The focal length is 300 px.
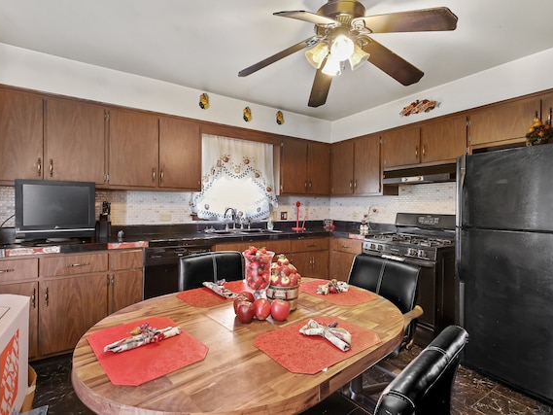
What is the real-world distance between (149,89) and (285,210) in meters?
2.31

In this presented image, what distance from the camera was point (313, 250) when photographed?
3810 mm

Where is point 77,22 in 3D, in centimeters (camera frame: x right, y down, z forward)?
(-141, -130, 204)

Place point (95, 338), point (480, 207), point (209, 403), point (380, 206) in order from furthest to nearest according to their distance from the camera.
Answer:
point (380, 206) > point (480, 207) > point (95, 338) > point (209, 403)

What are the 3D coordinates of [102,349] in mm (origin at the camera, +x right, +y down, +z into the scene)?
(-570, 464, 949)

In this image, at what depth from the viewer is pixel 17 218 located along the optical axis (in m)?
2.32

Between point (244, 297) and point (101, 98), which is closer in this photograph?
point (244, 297)

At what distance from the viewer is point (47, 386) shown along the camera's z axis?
2.00 meters

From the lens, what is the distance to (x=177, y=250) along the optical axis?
2.79 m

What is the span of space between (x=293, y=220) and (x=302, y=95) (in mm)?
1757

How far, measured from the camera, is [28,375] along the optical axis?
141cm

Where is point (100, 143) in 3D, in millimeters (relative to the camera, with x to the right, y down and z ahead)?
(-1657, -603, 2727)

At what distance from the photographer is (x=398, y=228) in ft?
12.2

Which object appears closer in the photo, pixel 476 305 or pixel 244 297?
pixel 244 297

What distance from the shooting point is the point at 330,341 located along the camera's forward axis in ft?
3.43

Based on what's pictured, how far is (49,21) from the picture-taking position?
203cm

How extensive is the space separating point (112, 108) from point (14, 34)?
32.4 inches

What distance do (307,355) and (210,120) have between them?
9.70 ft

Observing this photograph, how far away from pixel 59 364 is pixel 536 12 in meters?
4.21

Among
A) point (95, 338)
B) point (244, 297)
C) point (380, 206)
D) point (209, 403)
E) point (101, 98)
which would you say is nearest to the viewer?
point (209, 403)

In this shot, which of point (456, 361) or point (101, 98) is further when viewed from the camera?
point (101, 98)

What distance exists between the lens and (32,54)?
245 centimetres

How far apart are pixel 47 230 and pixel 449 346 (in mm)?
2890
